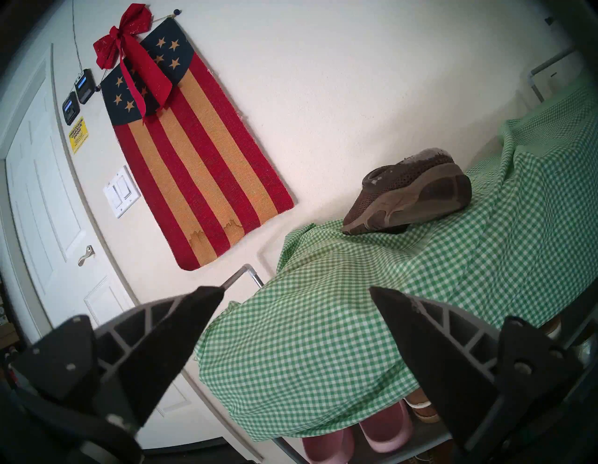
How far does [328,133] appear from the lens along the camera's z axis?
0.523 m

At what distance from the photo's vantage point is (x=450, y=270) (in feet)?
0.571

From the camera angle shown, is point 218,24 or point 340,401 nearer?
point 340,401

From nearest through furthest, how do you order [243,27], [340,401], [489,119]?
[340,401], [489,119], [243,27]

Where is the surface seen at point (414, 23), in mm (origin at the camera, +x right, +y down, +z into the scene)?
(295, -522, 464)

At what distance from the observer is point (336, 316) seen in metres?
0.194

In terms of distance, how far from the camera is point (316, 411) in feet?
0.627

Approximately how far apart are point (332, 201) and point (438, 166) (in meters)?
0.350

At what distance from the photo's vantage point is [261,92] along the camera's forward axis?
536 millimetres

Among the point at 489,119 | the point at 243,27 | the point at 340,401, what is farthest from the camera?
the point at 243,27

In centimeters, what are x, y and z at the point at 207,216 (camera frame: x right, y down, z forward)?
(-23.2, -3.5, 57.8)

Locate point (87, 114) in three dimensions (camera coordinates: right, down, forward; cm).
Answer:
(-71.9, -39.7, 61.9)

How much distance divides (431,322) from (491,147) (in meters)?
0.614

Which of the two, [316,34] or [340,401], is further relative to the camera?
[316,34]

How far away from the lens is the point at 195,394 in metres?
0.630

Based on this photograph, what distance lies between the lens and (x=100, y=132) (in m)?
0.614

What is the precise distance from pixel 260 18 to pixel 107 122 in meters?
0.556

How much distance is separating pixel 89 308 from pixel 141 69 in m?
0.864

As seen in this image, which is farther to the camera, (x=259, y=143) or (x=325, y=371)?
(x=259, y=143)

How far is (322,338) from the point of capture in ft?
0.630

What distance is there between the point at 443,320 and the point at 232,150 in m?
0.573

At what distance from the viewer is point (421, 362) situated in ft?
0.243

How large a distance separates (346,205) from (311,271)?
296 mm
